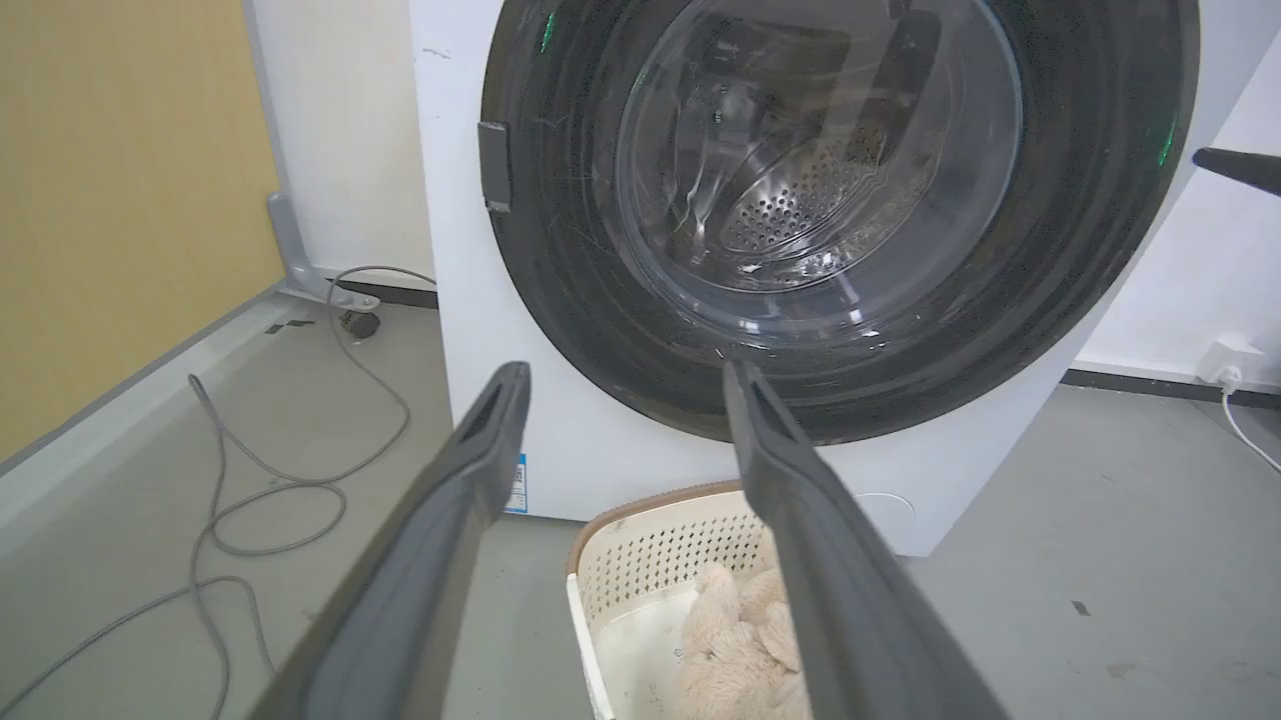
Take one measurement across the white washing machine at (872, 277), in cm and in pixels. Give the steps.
Real size ≈ 55.3 cm
Endpoints: (438, 277), (1118, 277)
Size in the image = 1118 − 438 = 680 px
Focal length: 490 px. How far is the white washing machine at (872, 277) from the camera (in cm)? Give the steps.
Depth = focal length × real size ÷ size in the image = 490 × 55.3 ÷ 680 = 39.8 cm
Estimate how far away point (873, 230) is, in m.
0.443
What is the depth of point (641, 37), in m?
0.339
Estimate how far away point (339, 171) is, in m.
0.935
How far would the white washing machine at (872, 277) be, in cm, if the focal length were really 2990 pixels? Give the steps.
Depth = focal length × real size ÷ size in the image = 2990 × 55.3 ÷ 680 = 243.2 cm
